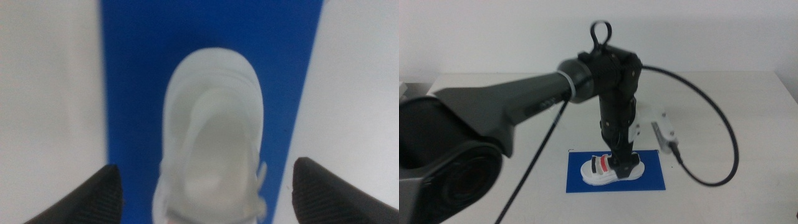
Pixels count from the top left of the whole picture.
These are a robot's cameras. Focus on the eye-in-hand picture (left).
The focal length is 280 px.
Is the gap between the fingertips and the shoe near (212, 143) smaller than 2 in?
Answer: yes
